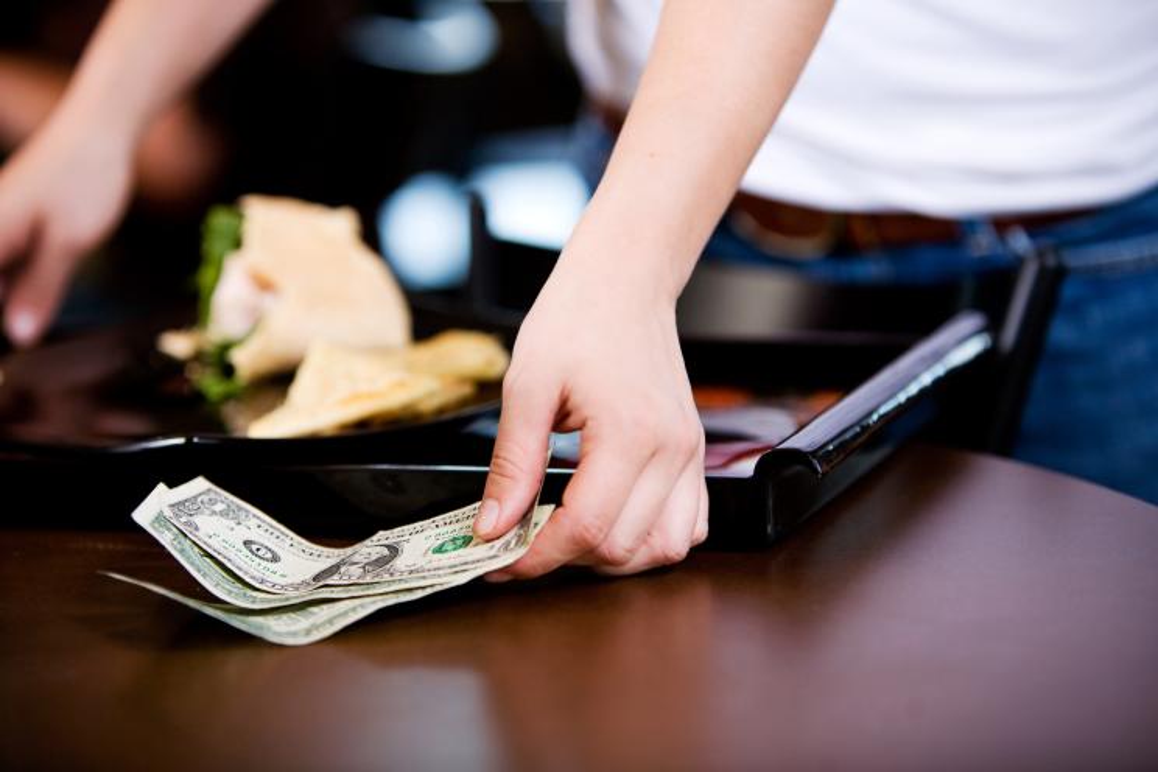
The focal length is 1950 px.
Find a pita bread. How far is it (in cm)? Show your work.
Position in the image: (382, 383)
Opposite edges: (251, 424), (506, 355)
Span in the image = sqrt((506 - 251)^2 + (424 - 355)^2) = 264 px
True span: about 12.0 cm
Depth = focal length * true span / span in the image = 1950 * 12.0 / 264 = 88.6 cm
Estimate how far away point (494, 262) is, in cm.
113.5
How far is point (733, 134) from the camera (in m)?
0.735
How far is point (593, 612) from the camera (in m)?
0.699
